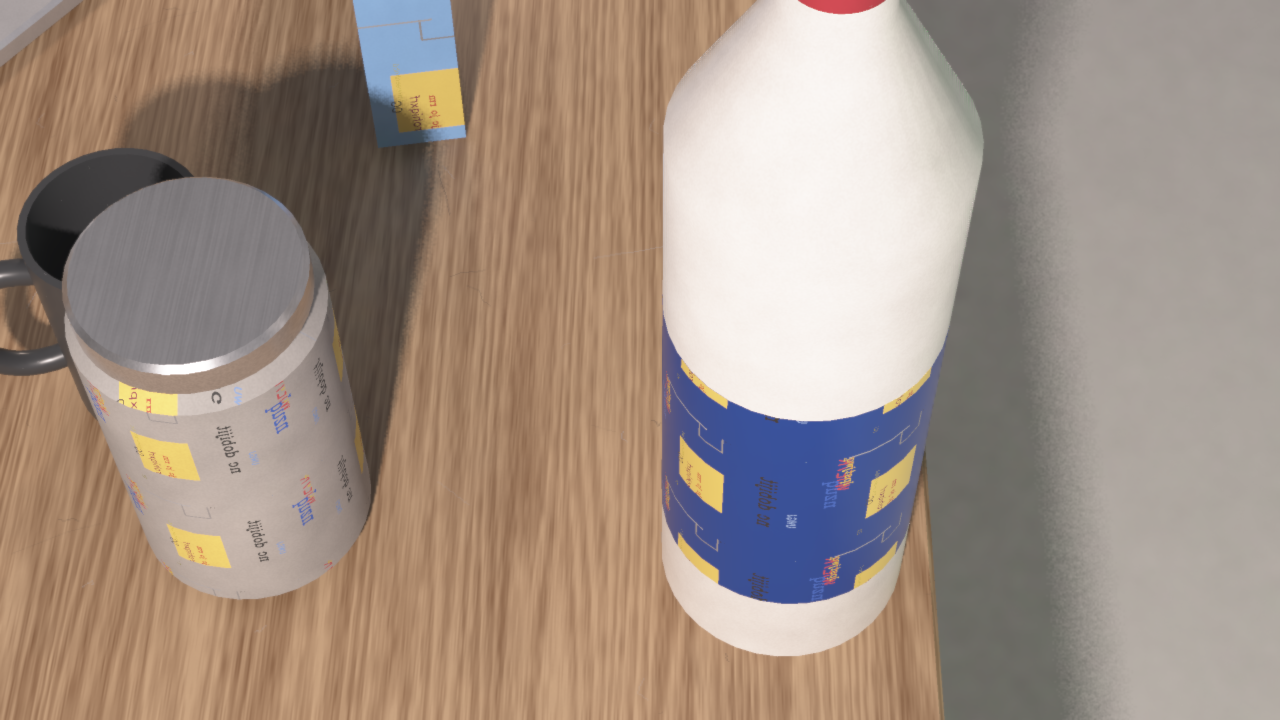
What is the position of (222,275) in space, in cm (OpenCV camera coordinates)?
(-13.1, -2.6, 64.8)

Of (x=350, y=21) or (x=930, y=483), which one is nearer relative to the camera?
(x=350, y=21)

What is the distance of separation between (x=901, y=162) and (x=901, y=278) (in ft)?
0.12

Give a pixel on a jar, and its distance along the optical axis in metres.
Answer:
(219,384), 0.638 metres

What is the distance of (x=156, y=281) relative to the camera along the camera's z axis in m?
0.65

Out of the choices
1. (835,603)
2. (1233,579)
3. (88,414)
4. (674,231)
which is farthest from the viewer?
(1233,579)

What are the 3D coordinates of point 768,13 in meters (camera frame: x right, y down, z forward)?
(0.033, -0.088, 0.526)

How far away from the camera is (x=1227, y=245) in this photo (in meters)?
1.80

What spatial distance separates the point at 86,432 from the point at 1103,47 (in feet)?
4.42

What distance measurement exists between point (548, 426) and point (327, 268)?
11.9cm

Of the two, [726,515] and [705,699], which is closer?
[726,515]

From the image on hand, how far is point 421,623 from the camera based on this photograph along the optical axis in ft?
2.44

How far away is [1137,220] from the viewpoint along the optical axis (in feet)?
5.95

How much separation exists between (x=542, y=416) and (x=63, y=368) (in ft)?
0.62

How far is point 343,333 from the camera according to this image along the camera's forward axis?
2.677 feet

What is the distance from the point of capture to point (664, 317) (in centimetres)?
62.9

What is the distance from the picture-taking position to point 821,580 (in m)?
0.69

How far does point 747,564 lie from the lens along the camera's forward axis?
0.69 m
